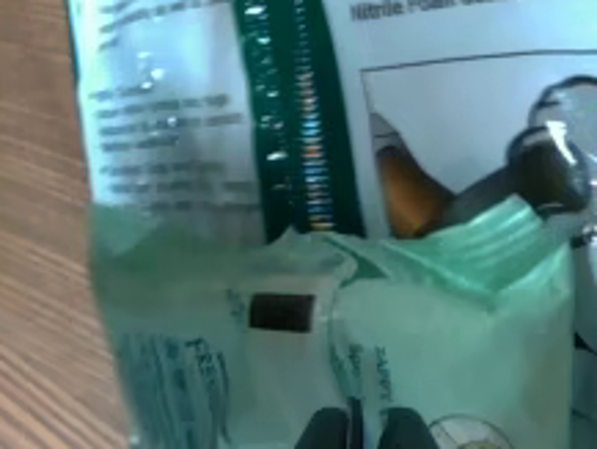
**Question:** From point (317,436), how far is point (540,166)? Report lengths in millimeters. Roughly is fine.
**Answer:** 51 millimetres

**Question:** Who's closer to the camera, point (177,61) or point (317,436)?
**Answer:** point (317,436)

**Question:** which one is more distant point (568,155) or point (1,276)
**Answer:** point (1,276)

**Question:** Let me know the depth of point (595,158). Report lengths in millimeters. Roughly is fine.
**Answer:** 111 millimetres

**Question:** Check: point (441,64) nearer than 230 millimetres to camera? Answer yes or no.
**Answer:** yes

